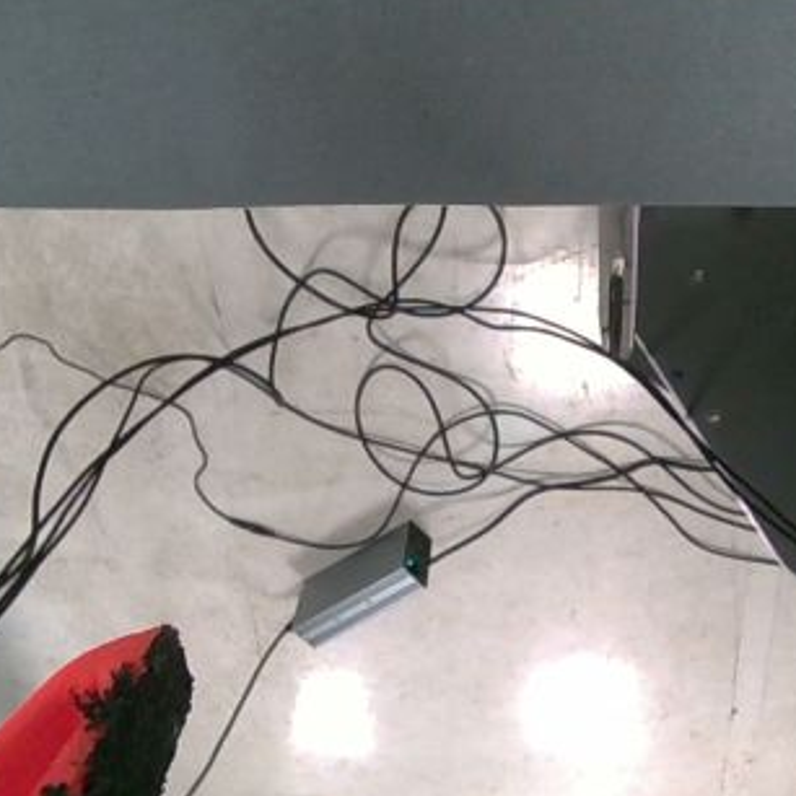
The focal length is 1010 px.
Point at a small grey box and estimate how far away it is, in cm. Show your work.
Pixel: (385, 571)
Edges: (294, 621), (430, 544)
Apparent size = √((430 - 294)² + (621 - 544)²) = 156 px
Real size ≈ 21.9 cm
Depth = focal length × real size / apparent size = 1010 × 21.9 / 156 = 141.8 cm
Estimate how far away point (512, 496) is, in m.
1.401
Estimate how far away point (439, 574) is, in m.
1.491
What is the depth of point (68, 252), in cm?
119.3
